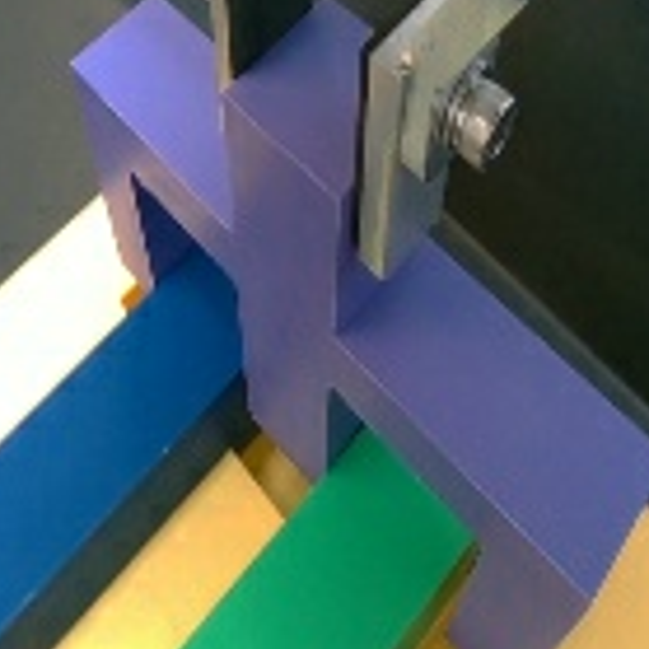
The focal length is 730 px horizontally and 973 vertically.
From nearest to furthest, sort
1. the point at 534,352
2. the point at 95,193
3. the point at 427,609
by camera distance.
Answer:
the point at 534,352, the point at 427,609, the point at 95,193

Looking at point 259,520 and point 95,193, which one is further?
point 95,193

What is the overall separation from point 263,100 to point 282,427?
0.284 ft

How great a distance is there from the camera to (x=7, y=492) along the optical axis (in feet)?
0.658

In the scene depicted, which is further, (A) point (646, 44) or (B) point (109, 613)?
(A) point (646, 44)

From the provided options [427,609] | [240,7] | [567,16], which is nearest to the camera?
[240,7]

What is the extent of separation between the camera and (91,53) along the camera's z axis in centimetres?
19.6

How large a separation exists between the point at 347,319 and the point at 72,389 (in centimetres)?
9.6

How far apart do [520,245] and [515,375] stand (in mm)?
166

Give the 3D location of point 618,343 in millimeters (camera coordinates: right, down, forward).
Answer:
(117, 6, 297)

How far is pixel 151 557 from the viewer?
0.219 m

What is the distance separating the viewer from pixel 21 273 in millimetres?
265

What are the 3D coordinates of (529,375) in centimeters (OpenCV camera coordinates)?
(4.4, 0.8, 15.9)

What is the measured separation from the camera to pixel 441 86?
0.114 m

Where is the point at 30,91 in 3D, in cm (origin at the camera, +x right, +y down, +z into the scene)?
(-15.8, -9.4, 38.1)

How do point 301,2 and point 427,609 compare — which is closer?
point 301,2

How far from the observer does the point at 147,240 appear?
22.0cm

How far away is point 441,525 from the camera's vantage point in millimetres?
196

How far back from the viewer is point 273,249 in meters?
0.162

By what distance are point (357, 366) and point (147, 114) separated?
0.251ft

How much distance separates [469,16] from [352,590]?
0.116m

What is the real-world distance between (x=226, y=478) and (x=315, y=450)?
1.68 inches

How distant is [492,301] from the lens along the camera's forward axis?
16.6 centimetres
